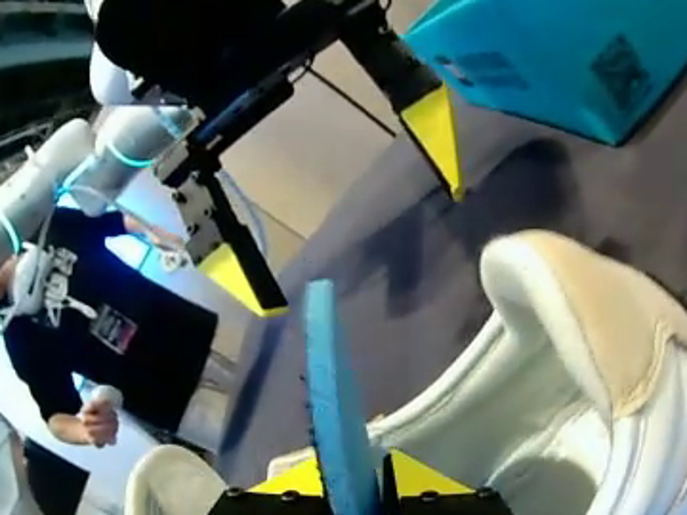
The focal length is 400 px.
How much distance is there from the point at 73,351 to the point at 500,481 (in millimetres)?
991

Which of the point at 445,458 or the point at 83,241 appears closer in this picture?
the point at 445,458

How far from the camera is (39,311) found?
753mm

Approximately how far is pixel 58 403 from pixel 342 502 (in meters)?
1.01

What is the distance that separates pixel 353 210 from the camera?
2.371 feet

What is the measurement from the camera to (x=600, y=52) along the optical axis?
0.667 ft

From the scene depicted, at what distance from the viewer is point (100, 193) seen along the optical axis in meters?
0.55

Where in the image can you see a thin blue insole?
(336, 390)

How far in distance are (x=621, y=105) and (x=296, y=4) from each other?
0.22 meters

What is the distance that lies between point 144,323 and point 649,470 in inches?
40.71

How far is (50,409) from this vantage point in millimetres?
743

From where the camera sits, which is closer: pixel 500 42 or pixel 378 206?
pixel 500 42

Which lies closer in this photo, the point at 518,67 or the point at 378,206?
the point at 518,67

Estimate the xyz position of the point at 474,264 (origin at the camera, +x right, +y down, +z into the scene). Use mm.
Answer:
(104, 4, 309)

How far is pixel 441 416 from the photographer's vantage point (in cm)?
12.7

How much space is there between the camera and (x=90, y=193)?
547 millimetres

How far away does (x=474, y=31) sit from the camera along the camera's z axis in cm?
27.8

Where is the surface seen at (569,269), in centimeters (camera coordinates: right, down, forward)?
(4.5, 0.1, 7.2)
